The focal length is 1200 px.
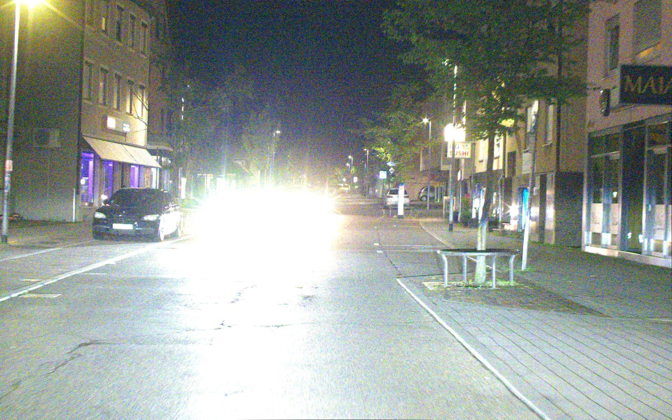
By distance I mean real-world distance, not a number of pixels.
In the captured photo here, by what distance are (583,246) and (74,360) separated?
78.9 feet

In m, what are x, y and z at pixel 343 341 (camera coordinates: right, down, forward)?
(0.10, 1.40, 12.50)

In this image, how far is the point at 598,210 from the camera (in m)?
29.8

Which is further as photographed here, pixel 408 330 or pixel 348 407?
pixel 408 330

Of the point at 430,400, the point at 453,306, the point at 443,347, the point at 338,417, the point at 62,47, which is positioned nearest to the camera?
the point at 338,417

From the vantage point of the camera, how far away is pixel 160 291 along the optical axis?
18134mm

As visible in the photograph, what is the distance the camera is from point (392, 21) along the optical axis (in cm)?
1883

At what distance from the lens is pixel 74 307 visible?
1568cm

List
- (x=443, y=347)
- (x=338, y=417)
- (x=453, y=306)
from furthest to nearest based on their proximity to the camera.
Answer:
(x=453, y=306), (x=443, y=347), (x=338, y=417)

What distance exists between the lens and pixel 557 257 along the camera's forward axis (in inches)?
1122

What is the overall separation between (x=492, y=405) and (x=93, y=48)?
122 ft

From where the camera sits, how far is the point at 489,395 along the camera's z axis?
9.36 meters

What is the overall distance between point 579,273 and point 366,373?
13.3 m

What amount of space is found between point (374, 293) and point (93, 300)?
4.51 metres

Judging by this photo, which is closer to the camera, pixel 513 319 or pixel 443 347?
pixel 443 347

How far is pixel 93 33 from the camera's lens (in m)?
44.0

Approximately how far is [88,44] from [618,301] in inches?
1217

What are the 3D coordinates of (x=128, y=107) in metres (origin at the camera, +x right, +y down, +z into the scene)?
(-8.52, -4.03, 49.79)

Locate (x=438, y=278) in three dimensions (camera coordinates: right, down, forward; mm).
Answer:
(1870, 1290, 21496)

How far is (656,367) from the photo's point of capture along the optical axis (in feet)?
34.7

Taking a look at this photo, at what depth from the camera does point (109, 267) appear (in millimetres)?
22775

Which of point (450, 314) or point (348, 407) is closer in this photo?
point (348, 407)

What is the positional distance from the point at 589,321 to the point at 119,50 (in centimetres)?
3628
